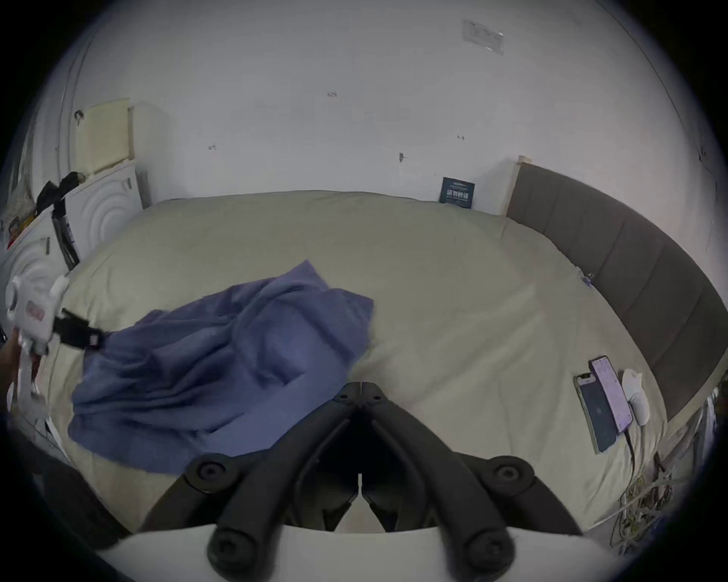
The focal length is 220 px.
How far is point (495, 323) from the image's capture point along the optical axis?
0.300 metres

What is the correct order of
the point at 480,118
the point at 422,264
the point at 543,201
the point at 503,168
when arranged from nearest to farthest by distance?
the point at 422,264
the point at 543,201
the point at 480,118
the point at 503,168

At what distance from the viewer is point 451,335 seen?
0.282m

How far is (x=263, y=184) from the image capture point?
92.4 cm

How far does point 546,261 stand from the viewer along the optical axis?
474mm

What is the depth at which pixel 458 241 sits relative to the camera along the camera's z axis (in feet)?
1.730

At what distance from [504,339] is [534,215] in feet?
2.450

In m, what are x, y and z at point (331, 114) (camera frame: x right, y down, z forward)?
(-0.145, -0.781, 0.735)

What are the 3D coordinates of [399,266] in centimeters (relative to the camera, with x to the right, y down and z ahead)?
(6.9, -4.9, 40.9)

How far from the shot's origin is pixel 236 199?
779 millimetres

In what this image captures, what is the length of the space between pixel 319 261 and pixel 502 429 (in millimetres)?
390

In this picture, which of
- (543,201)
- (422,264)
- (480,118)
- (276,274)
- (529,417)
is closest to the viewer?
(529,417)

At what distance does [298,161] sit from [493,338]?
1026 mm

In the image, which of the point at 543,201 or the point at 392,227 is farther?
the point at 543,201

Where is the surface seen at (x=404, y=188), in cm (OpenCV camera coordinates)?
(19.5, -49.2, 94.6)

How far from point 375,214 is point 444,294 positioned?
399 mm

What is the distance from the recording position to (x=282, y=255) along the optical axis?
1.337 ft

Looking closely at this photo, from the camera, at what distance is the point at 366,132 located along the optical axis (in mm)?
790

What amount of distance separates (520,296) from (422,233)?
0.966ft

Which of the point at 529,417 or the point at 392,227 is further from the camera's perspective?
the point at 392,227

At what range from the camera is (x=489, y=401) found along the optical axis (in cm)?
20.7

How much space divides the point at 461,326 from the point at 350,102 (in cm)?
98.7
